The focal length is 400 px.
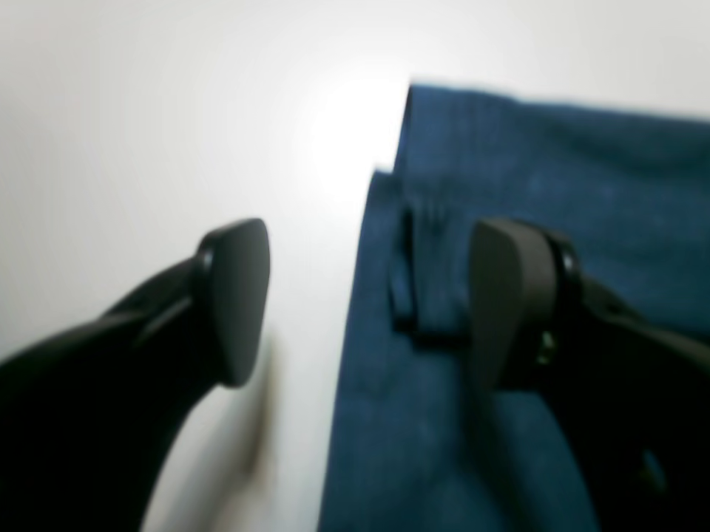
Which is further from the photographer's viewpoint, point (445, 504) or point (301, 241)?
point (301, 241)

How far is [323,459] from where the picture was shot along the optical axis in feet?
0.467

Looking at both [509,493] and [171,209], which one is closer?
[509,493]

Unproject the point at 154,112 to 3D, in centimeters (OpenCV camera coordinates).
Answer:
(-9.0, -7.0, 18.7)

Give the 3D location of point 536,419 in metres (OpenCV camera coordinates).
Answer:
(0.057, 0.048, 0.123)

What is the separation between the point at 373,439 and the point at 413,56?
0.162 m

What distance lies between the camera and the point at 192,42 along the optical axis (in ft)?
0.641

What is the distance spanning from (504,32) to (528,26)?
0.012m

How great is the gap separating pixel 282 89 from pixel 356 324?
115 mm

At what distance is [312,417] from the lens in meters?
0.147

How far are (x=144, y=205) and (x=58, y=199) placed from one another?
40mm

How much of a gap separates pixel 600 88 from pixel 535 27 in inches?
1.64

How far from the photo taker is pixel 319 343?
15.3 cm

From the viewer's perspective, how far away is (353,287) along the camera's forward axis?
147 millimetres

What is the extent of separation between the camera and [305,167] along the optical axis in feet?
0.567

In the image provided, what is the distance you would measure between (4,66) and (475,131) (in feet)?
0.740

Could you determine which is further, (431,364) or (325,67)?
(325,67)

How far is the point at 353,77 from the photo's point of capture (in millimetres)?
182

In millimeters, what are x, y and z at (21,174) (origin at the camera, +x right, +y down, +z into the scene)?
(-148, -41, 184)

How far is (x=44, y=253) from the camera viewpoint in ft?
0.568

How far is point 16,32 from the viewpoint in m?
0.207
